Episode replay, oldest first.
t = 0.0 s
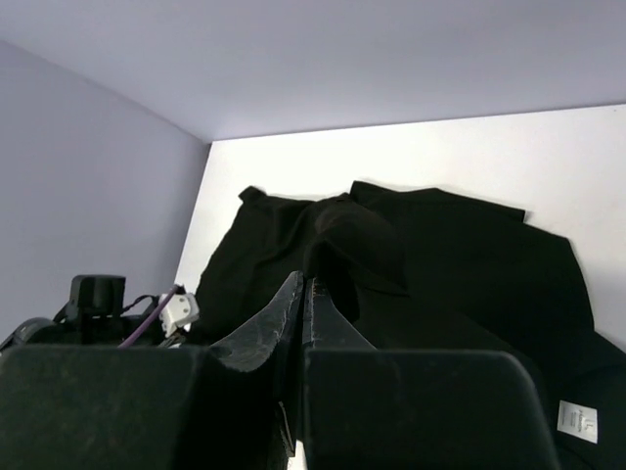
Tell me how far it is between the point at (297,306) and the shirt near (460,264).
428 mm.

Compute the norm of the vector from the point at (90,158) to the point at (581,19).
847 mm.

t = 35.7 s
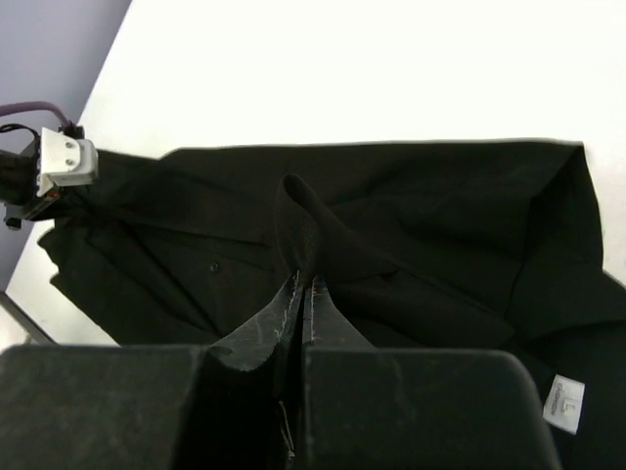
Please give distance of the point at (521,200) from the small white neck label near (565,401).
141 mm.

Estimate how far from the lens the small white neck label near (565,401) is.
249 mm.

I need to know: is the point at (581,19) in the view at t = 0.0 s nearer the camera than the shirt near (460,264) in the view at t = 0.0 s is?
Yes.

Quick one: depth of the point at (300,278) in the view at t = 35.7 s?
136 mm.

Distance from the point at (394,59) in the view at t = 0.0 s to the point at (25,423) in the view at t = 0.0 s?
493 mm.

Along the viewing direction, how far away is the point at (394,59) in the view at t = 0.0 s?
456 mm.

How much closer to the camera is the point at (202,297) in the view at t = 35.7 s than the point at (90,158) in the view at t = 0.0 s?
368 mm.

